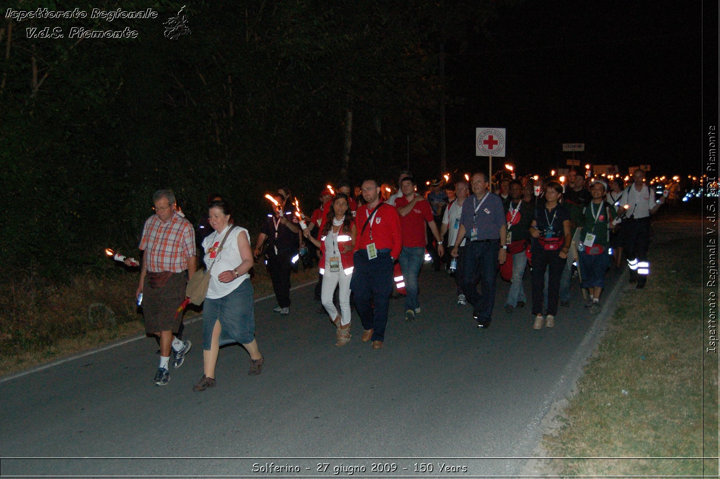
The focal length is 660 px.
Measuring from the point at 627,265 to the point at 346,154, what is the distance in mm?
11757

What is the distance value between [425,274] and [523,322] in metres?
5.54

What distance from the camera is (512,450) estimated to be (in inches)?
196

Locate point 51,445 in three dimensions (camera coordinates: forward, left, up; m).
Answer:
(5.36, 2.52, -1.68)

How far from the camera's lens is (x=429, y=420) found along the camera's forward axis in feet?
18.7

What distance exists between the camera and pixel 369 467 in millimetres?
4801

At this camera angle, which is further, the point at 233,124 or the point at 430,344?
the point at 233,124

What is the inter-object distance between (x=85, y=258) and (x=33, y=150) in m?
2.20

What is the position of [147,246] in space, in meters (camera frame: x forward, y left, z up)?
(6.92, 2.24, -0.07)

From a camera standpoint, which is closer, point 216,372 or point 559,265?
point 216,372

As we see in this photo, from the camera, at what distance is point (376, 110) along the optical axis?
22859 millimetres

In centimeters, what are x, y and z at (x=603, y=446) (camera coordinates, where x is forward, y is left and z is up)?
(484, -180, -153)

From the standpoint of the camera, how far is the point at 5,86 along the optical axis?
1146 centimetres

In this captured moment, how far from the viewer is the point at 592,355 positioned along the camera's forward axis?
24.7 ft

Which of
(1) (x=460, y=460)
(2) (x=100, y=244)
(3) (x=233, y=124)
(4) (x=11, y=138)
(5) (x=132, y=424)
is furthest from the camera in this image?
(3) (x=233, y=124)

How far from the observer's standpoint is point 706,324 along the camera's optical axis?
28.3 feet

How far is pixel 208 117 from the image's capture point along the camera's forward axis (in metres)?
17.6

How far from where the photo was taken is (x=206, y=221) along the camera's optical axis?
9.63m

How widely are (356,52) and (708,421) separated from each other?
56.0ft

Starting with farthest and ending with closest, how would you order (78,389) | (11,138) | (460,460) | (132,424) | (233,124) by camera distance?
(233,124), (11,138), (78,389), (132,424), (460,460)

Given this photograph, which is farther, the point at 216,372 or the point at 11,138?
the point at 11,138

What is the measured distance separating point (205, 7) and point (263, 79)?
7.39 feet

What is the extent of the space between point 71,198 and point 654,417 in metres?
10.3
